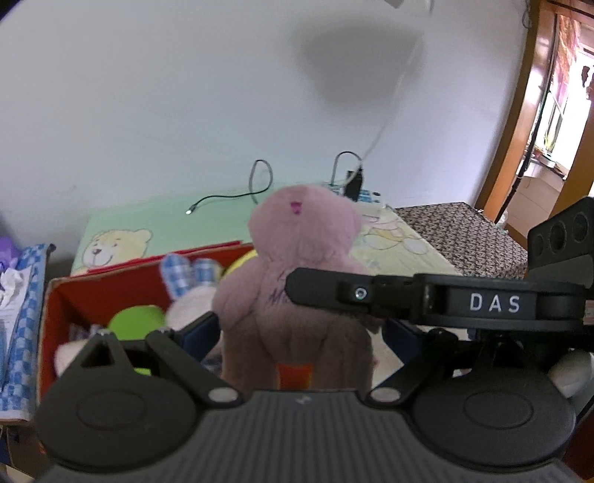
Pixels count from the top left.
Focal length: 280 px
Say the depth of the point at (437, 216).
40.9in.

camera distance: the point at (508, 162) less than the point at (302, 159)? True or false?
False.

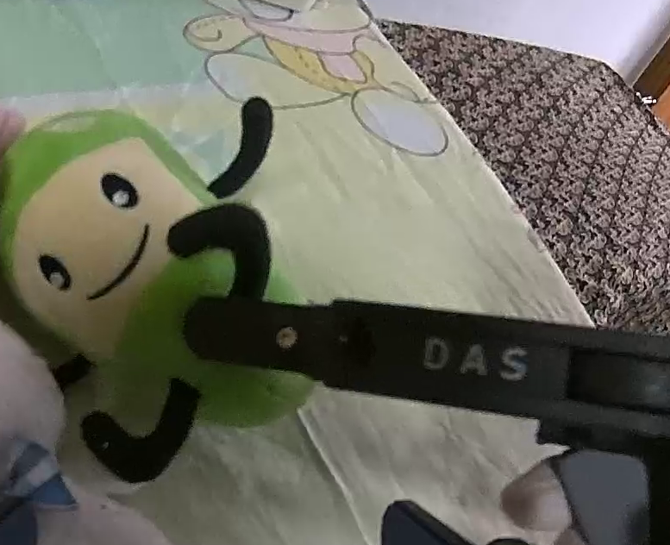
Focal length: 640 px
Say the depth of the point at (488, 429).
10.9in.

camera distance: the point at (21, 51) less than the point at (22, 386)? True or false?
False.

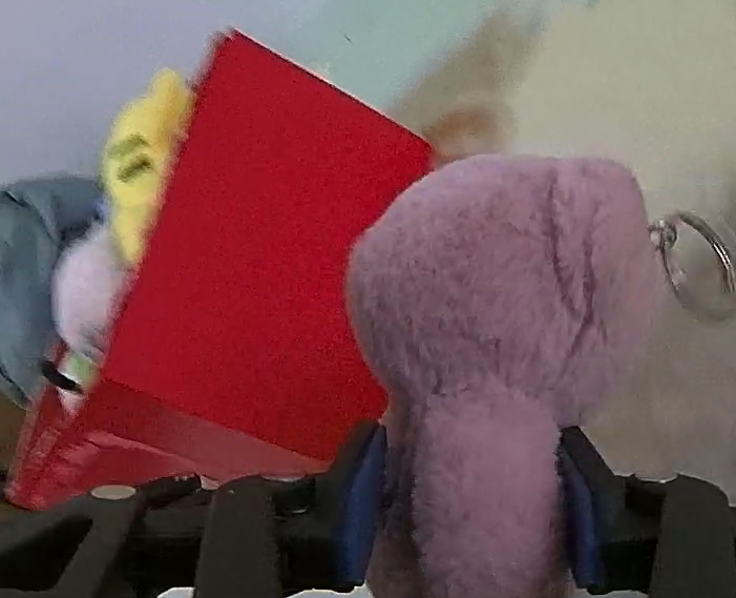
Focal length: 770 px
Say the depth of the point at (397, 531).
4.8in.

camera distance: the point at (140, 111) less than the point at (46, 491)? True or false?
True.

